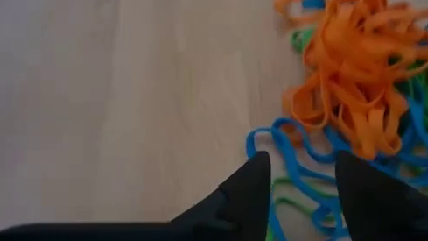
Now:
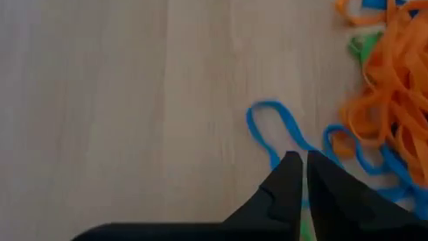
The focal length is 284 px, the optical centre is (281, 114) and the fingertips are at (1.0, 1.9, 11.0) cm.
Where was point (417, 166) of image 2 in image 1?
[355, 139]
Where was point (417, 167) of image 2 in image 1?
[356, 140]
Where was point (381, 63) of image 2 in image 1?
[313, 46]
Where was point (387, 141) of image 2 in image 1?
[331, 124]
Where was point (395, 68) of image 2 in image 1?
[326, 48]
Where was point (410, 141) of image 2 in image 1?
[349, 116]
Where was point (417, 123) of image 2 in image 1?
[354, 98]
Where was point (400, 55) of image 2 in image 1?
[329, 35]
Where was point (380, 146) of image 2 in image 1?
[324, 130]
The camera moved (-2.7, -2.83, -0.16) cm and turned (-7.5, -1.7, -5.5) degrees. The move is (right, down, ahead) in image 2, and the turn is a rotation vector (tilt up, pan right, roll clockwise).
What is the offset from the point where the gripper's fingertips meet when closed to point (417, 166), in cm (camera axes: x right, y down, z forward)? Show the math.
In image 1: (355, 139)
Lens distortion: small
With the camera's turn undone = (355, 139) rotated by (7.5, 1.7, 5.5) degrees = (363, 109)
Disparity in y = 109 - 166 = -57 px
Pixels from centre = 109 - 114 = -5 px
Depth = (focal length * move down - pixels from centre * move ahead) / disparity = (284 * (-2.83) - (-5) * (-0.16)) / (-57) = (-803.72 - 0.8) / (-57) = -804.52 / (-57) = 14.1 cm
Right of the camera = (x - centre x) * depth / focal length = (417 - 281) * 14.1 / 284 = 6.8 cm
Down from the camera = (y - centre y) * depth / focal length = (166 - 114) * 14.1 / 284 = 2.6 cm
Offset = (right, down, depth) - fingertips = (6.8, 2.6, 14.1) - (1.0, 1.9, 11.0) = (5.8, 0.7, 3.1) cm
If I closed now, would that point be between the fingertips? no
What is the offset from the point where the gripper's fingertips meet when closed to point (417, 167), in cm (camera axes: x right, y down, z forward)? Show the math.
In image 1: (356, 140)
Lens distortion: small
With the camera's turn undone = (356, 140) rotated by (7.5, 1.7, 5.5) degrees = (364, 110)
Disparity in y = 110 - 167 = -57 px
Pixels from centre = 110 - 114 = -4 px
Depth = (focal length * move down - pixels from centre * move ahead) / disparity = (284 * (-2.83) - (-4) * (-0.16)) / (-57) = (-803.72 - 0.64) / (-57) = -804.36 / (-57) = 14.1 cm
Right of the camera = (x - centre x) * depth / focal length = (417 - 281) * 14.1 / 284 = 6.8 cm
Down from the camera = (y - centre y) * depth / focal length = (167 - 114) * 14.1 / 284 = 2.6 cm
Offset = (right, down, depth) - fingertips = (6.8, 2.6, 14.1) - (1.0, 1.9, 11.0) = (5.8, 0.7, 3.1) cm
If I closed now, would that point be between the fingertips? no
